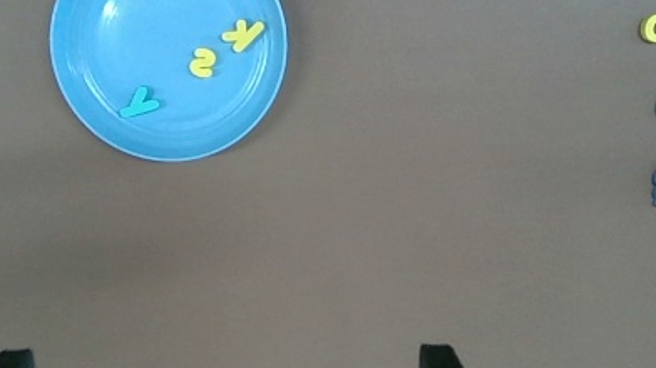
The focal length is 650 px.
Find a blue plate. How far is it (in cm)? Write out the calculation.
Pixel: (159, 69)
Edges: (51, 43), (287, 43)
Span in the image = 287 - 51 = 236 px
Physical span: about 19.7 cm
Depth = focal length * physical span / span in the image = 650 * 19.7 / 236 = 54.3 cm
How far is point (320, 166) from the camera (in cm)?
58.3
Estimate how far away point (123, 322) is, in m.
0.61
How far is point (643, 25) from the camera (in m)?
0.56
